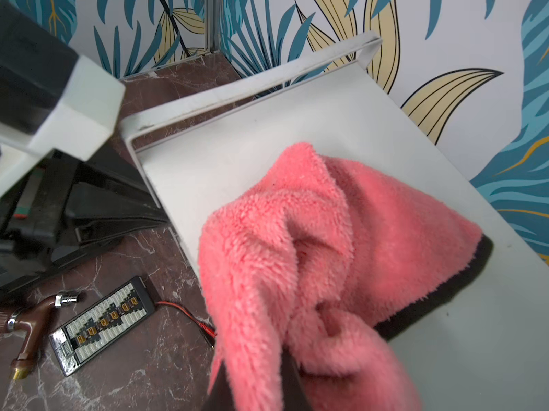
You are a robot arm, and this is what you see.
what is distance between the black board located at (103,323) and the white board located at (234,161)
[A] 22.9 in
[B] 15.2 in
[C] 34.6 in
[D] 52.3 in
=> [B]
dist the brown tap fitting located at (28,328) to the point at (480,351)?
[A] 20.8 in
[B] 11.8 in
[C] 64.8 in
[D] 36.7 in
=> [A]
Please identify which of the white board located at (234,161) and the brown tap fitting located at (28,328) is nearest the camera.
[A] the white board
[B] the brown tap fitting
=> [A]
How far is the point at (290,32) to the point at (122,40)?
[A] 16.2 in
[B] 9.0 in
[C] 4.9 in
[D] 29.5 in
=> [A]
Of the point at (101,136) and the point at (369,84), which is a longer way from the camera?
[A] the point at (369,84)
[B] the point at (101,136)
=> [A]
